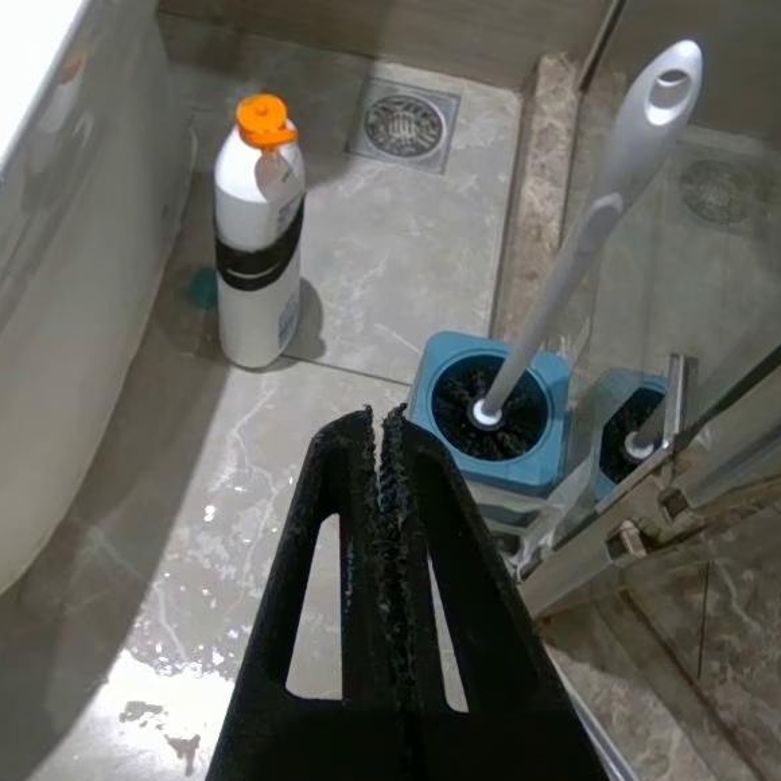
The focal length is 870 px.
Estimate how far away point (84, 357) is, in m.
0.63
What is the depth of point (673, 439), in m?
0.37
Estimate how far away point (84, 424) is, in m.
0.67
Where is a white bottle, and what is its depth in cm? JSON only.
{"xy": [257, 255], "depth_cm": 58.2}
